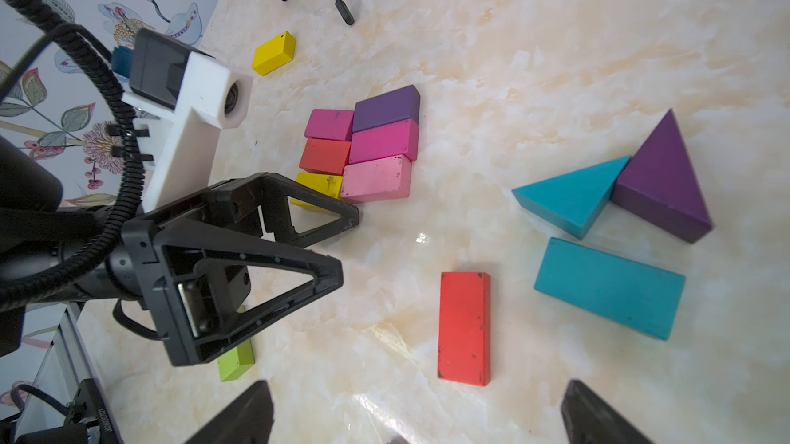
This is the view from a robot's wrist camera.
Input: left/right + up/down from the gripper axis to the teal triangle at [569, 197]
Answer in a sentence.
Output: To line the gripper up with the teal triangle at [569, 197] in its own frame, it should move 7.8 centimeters right and 3.4 centimeters up.
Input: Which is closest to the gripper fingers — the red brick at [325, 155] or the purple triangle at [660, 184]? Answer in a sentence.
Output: Go with the purple triangle.
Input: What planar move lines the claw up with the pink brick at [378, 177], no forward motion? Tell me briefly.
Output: 3.3 centimeters left and 1.7 centimeters up, roughly.
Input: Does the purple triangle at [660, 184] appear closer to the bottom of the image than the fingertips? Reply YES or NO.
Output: NO.
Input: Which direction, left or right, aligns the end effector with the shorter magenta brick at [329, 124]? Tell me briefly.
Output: Left, I think.
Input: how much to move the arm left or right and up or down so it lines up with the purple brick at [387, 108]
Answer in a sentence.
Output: Translate 2.7 centimeters left and 6.2 centimeters up.
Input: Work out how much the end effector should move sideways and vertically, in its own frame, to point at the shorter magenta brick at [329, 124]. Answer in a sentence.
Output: It's 8.6 centimeters left and 4.6 centimeters up.
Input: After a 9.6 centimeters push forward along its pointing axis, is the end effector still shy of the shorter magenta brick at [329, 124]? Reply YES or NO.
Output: YES.
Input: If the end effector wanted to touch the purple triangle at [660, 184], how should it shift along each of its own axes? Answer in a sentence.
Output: The gripper should go 11.3 centimeters right, 4.5 centimeters up and 7.2 centimeters forward.
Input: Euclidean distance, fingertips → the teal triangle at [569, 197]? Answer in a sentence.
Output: That's about 12.0 centimeters.
